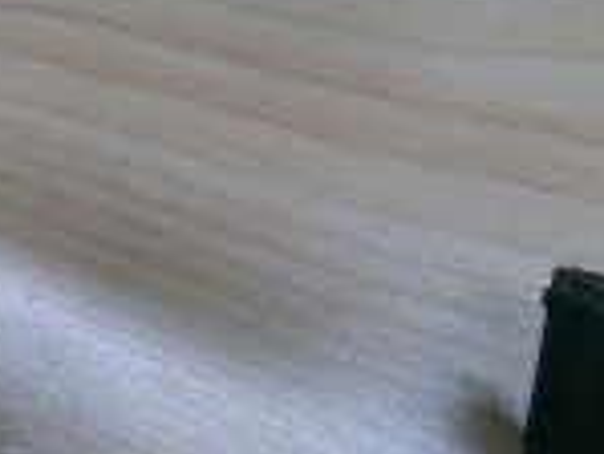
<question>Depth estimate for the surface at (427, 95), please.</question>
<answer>The surface at (427, 95) sits about 13.7 cm away.</answer>
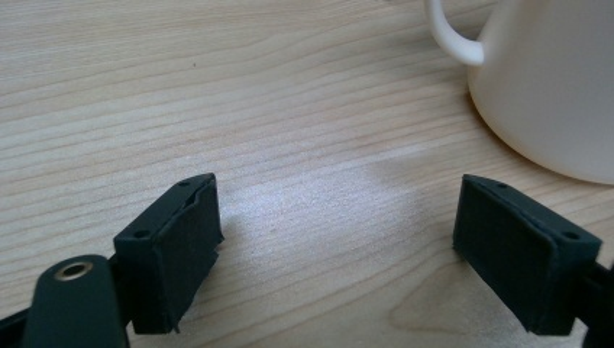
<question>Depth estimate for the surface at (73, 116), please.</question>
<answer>The surface at (73, 116) sits about 12.7 cm away.</answer>
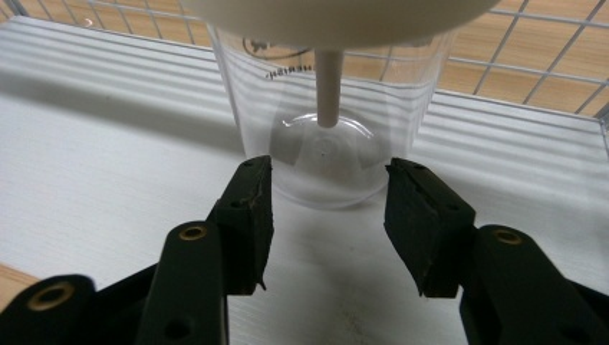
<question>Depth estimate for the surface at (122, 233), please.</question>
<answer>The surface at (122, 233) sits about 13.3 cm away.</answer>
